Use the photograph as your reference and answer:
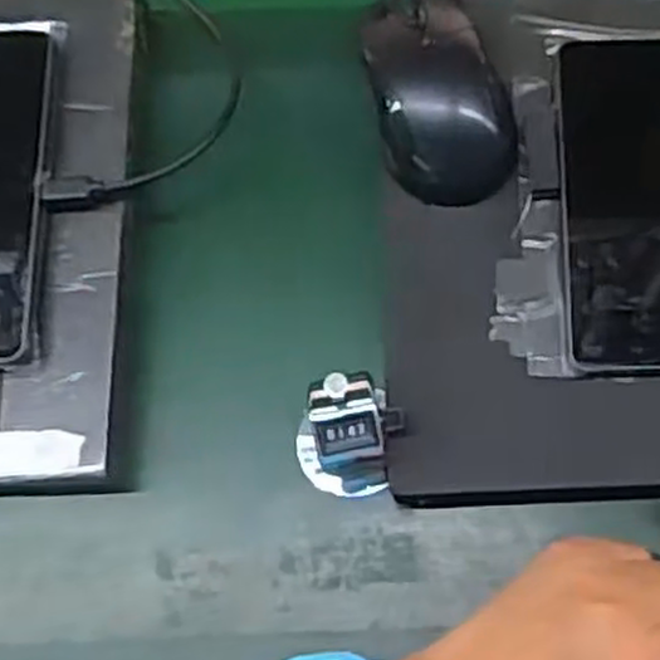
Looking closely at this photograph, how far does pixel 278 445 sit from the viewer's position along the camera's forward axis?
45.2cm

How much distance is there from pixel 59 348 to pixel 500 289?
206 millimetres

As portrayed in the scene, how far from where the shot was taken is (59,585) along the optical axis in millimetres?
442

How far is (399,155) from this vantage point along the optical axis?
458 millimetres

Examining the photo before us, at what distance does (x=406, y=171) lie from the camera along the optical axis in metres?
0.459

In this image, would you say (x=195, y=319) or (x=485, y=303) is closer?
(x=485, y=303)

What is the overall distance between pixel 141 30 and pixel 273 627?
31.8 cm

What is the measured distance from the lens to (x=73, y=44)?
1.664ft

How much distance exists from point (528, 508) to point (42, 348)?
235 millimetres

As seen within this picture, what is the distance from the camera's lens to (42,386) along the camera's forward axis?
17.74 inches

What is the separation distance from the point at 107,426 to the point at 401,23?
23.0cm

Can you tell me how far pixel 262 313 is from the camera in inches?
19.23

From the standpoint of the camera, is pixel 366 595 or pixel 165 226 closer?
pixel 366 595

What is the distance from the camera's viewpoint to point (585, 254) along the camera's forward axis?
37.71 inches

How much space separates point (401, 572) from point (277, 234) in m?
0.193

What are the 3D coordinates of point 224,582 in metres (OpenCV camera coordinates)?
(-0.048, 0.117, 0.431)

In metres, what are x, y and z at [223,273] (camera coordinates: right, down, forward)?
(-0.052, -0.027, 0.499)

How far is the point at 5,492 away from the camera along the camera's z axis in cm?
44.3

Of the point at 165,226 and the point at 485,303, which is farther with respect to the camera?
the point at 165,226

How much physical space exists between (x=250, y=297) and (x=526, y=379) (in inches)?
5.98

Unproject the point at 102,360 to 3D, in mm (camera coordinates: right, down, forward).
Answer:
(-102, 16, 451)
